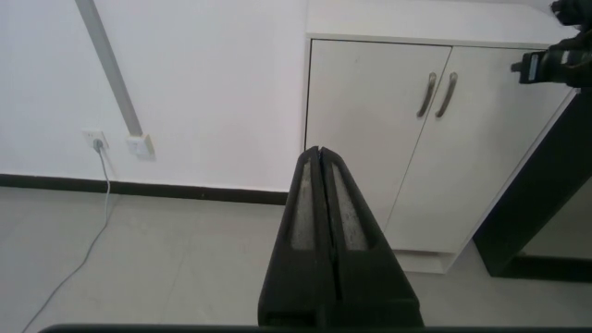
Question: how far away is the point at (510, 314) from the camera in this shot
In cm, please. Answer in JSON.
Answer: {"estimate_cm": 96.9}

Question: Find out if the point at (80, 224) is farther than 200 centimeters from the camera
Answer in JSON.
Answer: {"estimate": false}

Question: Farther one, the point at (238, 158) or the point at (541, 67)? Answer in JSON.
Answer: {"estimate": "point at (238, 158)"}

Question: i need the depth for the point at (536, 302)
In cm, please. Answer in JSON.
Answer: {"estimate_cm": 100.4}

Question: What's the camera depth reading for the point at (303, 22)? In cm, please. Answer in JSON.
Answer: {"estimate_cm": 77.2}

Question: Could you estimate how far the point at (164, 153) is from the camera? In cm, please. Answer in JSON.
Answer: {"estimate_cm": 109.9}

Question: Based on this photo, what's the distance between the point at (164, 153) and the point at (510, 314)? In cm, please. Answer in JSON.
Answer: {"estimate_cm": 128.4}

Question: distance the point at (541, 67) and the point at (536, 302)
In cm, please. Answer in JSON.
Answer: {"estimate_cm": 93.9}

